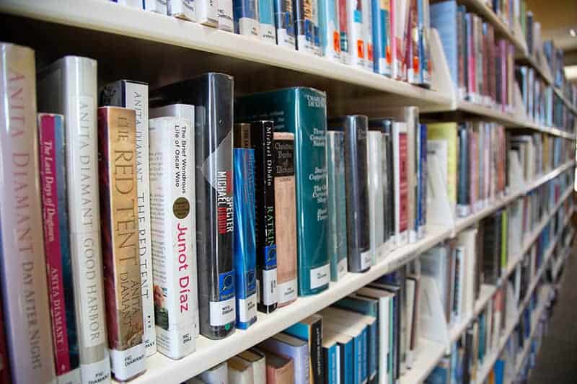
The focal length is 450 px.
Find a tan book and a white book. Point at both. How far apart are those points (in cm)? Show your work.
Tan book: at (120, 240), depth ≈ 34.9 cm
White book: at (173, 233), depth ≈ 38.3 cm
Gap across the image ≈ 3.3 cm
Depth gap = 38.3 − 34.9 = 3.4 cm
Distance = √(gap across the image² + depth gap²) = √(3.3² + 3.4²) = 4.7 cm
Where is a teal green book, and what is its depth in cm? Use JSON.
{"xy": [308, 171], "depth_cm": 49.5}
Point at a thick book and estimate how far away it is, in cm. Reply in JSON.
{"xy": [84, 200], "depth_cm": 33.0}
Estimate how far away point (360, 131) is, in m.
0.584
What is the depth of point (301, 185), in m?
0.492
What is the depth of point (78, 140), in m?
0.326
